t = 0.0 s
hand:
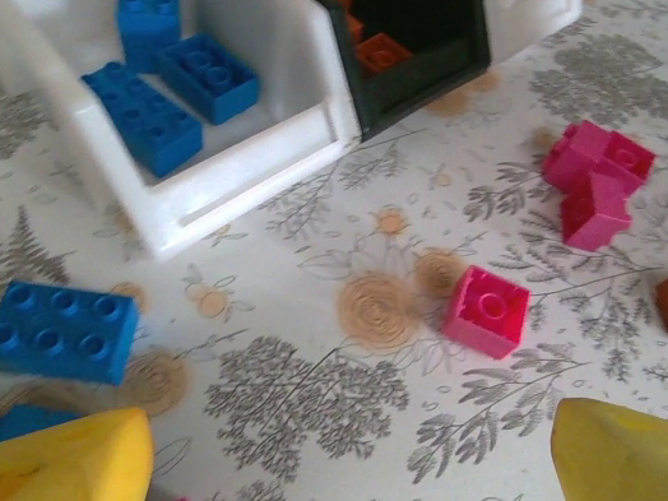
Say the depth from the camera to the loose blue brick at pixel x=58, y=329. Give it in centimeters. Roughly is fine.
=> Approximately 19 centimeters.
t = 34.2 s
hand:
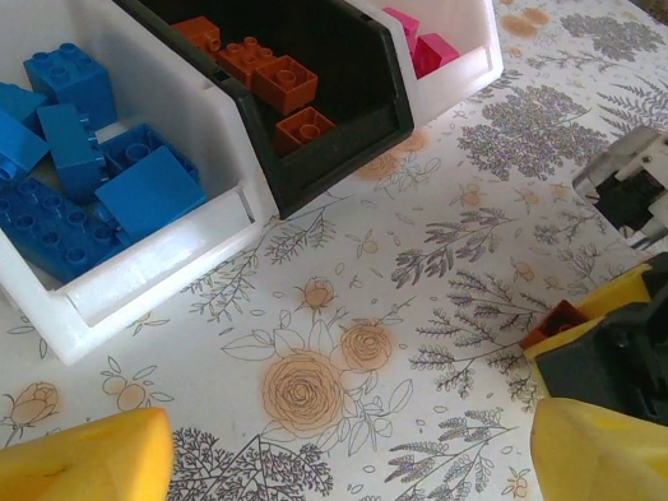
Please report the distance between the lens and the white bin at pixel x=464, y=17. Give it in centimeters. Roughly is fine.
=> 38 centimeters from the camera.
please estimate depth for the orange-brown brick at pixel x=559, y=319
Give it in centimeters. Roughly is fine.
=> 27 centimeters or so.
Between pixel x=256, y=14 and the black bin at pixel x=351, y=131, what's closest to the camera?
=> Closer: the black bin at pixel x=351, y=131
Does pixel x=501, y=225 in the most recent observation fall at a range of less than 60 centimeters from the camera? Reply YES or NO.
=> YES
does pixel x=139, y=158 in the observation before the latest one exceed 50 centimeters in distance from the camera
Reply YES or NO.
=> NO
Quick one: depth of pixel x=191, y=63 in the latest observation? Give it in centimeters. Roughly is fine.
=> 25 centimeters, roughly.
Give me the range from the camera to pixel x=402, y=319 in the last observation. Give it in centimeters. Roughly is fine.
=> It's roughly 27 centimeters from the lens.
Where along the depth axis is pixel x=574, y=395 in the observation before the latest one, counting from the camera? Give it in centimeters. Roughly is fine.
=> Pixel x=574, y=395 in the observation before the latest one sits about 24 centimeters away.
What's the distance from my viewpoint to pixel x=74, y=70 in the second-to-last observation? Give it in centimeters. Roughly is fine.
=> Roughly 28 centimeters from the viewpoint.
